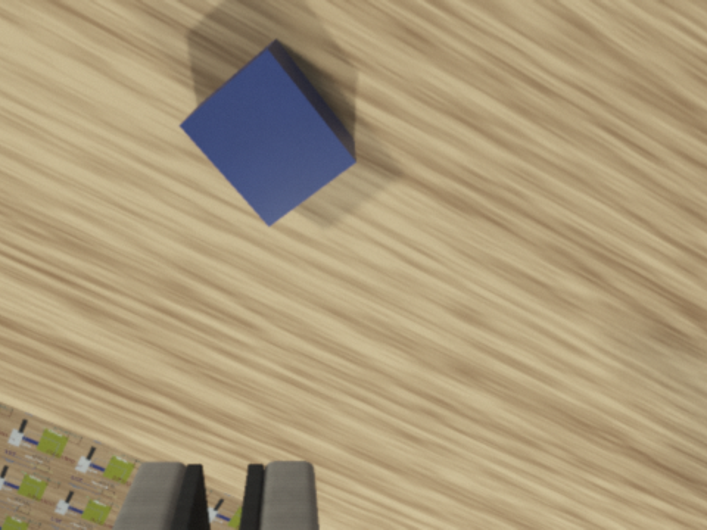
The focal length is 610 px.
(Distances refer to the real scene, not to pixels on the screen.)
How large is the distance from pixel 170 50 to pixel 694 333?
1.027 ft

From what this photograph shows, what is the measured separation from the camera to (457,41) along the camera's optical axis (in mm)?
278

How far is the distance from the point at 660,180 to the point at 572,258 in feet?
0.181

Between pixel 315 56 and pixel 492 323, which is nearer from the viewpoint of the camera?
pixel 315 56

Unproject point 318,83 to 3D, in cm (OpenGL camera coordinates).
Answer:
(-1.6, 8.5, -28.4)

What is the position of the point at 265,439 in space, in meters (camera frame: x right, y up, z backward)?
(-0.055, -0.110, -0.381)

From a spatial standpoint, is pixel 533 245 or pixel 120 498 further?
pixel 120 498

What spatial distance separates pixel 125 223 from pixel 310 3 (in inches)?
5.66

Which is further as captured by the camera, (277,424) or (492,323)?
(277,424)

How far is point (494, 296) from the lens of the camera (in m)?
0.338

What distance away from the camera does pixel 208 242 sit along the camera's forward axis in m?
0.319

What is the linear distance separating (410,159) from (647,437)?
9.15 inches

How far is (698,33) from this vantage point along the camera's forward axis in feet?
0.918

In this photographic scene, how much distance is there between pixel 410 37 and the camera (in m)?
0.277

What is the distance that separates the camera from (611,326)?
0.348 m

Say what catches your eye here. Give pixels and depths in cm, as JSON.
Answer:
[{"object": "block", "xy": [271, 134], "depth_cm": 25.7}]

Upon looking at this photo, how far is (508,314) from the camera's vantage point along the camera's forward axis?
1.126 feet

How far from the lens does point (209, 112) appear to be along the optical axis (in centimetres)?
25.2
